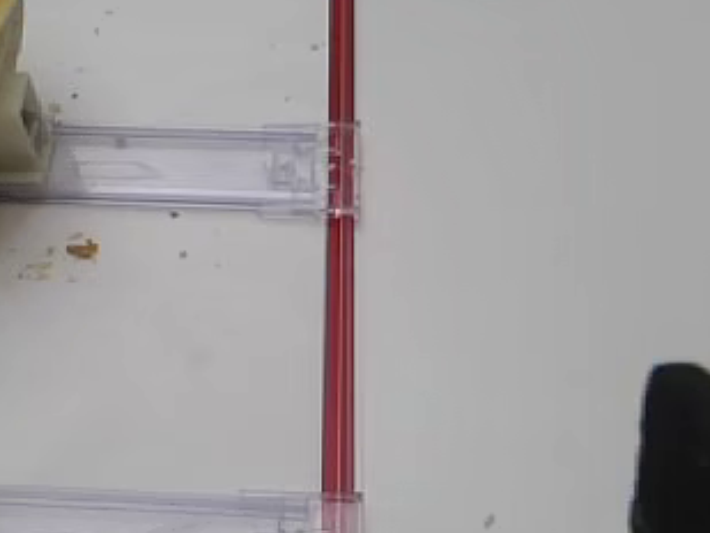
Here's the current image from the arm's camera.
What's farther from the viewpoint: pixel (520,531) or pixel (345,122)?
pixel (345,122)
How far from pixel (320,196) is pixel (520,531)? In mm, please.
~129mm
What distance separates pixel (320,196) from the camera? In mm, please.
~400mm
what depth is pixel (543,361) at
In mm, please.
~373mm
How far back from the lens is pixel (472,428)? In mm, please.
~360mm
How far does the camera sit from pixel (93,336)? In mm, please.
~367mm
What's the z-distance of pixel (315,350) from the camera? In mm, please.
~370mm
